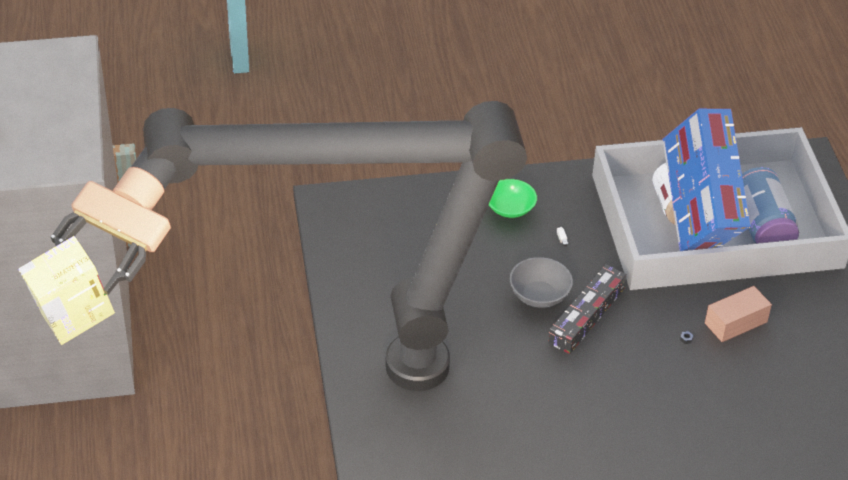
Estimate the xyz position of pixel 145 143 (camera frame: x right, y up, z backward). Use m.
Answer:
(-0.443, 0.153, -2.809)

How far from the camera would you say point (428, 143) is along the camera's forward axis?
2.658 meters

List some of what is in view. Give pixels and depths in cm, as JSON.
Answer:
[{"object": "box", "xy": [67, 290], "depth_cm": 264.2}, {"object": "bowl", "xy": [540, 282], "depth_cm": 314.6}]

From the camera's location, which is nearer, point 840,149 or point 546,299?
point 546,299

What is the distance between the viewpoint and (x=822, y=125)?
4869 mm

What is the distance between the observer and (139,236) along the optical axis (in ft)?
8.957

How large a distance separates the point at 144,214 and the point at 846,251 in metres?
1.263

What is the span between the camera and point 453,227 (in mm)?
2739

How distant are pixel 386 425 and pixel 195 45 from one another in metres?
2.377

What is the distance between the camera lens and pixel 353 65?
16.415 ft

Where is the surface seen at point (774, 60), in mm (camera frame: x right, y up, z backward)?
(1004, 514, -5063)

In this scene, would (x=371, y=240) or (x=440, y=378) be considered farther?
(x=371, y=240)

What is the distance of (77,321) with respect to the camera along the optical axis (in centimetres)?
273.2

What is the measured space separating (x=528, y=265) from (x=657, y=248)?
0.252 m

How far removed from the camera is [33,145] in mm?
3717

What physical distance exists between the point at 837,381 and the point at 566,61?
7.176 ft

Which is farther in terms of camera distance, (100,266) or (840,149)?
(840,149)

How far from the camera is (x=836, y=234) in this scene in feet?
10.467
